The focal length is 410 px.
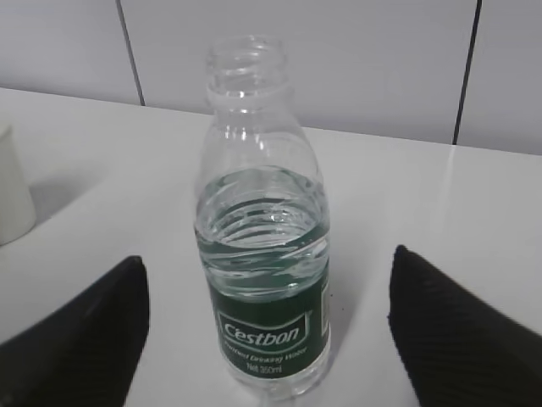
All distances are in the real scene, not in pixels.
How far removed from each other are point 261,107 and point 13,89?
456 mm

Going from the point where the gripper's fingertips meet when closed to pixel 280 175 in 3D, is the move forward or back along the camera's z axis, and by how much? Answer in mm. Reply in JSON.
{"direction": "forward", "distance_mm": 47}

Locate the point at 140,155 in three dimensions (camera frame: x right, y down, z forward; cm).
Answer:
(-14.8, -3.6, 46.3)

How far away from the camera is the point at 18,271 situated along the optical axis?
1.048 ft

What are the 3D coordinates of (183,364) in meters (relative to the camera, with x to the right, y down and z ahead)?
(-0.052, 0.102, 0.243)

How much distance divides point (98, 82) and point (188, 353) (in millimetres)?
474

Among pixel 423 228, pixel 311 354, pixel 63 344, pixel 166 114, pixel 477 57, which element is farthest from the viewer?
pixel 166 114

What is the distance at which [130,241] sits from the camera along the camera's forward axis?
341mm

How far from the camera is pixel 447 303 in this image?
0.088 metres

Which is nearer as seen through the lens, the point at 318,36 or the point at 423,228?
the point at 423,228

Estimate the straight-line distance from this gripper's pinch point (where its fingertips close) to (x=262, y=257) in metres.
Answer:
0.048

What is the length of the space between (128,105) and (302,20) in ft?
0.940

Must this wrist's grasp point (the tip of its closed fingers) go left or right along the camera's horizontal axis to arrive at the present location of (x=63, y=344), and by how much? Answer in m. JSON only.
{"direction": "left", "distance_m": 0.037}

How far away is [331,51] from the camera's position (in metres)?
0.441

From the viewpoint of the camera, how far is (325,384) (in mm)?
226

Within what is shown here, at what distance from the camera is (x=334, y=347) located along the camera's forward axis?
24.5 centimetres

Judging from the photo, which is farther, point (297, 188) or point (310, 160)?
point (310, 160)

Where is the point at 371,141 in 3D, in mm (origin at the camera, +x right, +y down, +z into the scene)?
(106, -51, 450)

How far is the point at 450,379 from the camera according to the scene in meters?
0.086

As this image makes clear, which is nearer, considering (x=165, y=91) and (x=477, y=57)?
(x=477, y=57)

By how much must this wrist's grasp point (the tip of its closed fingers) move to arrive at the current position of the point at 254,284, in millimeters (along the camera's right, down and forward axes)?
(-7, 15, 52)

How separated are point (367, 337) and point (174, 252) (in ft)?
0.521

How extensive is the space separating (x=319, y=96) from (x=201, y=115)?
0.524 ft

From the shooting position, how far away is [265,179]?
0.168 meters

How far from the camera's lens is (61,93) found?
0.646m

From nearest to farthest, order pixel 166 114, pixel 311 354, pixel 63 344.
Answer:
pixel 63 344 < pixel 311 354 < pixel 166 114

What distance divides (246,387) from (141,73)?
0.454 metres
